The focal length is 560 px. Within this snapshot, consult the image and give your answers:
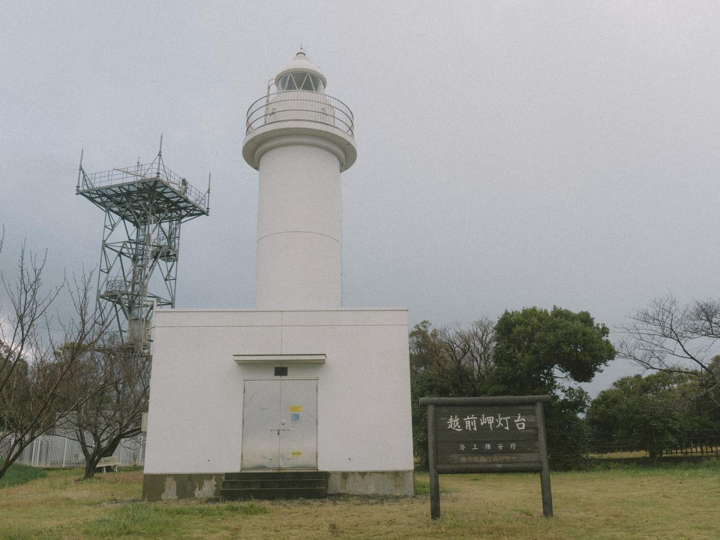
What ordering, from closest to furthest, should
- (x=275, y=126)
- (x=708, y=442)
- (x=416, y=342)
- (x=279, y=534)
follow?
1. (x=279, y=534)
2. (x=275, y=126)
3. (x=708, y=442)
4. (x=416, y=342)

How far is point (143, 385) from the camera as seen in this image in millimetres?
18515

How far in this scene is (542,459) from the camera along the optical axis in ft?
26.0

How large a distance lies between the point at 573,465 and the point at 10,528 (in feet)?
47.2

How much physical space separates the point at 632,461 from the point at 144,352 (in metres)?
17.6

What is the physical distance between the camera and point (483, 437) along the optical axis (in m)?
8.04

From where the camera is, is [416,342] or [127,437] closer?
[127,437]

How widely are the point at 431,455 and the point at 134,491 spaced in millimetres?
7347

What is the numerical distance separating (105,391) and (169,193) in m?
17.6

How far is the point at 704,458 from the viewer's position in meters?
15.7

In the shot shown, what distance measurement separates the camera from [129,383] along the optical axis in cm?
1742

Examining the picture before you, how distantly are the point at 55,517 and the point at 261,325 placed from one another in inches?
182

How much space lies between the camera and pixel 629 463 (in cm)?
1711

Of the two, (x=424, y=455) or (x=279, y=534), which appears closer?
(x=279, y=534)

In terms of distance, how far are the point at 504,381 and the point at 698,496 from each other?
26.4 feet

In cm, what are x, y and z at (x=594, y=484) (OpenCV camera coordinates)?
(528, 482, 1264)

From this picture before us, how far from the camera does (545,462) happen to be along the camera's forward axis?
792 centimetres

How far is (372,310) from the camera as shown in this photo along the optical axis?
11262 millimetres

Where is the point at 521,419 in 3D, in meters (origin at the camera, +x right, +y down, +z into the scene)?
(2.36, 2.18, 8.17)

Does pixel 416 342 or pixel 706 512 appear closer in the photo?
pixel 706 512

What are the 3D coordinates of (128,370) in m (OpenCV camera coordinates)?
(-7.46, 3.24, 17.87)

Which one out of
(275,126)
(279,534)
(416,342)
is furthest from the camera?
(416,342)

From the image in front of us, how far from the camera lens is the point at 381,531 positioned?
7091 mm
